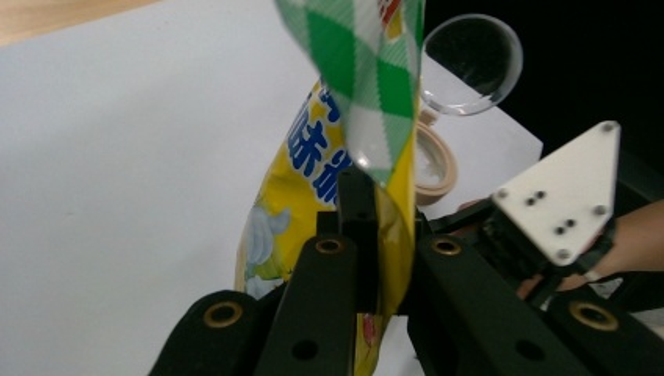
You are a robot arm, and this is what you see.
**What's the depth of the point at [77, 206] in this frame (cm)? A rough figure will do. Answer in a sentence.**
The point at [77, 206] has a depth from the camera of 25cm.

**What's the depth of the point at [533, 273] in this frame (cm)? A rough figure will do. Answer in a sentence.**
The point at [533, 273] has a depth from the camera of 23cm.

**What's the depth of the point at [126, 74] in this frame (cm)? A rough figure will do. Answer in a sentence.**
The point at [126, 74] has a depth from the camera of 32cm.

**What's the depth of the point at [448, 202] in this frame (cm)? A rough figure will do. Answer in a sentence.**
The point at [448, 202] has a depth from the camera of 39cm.

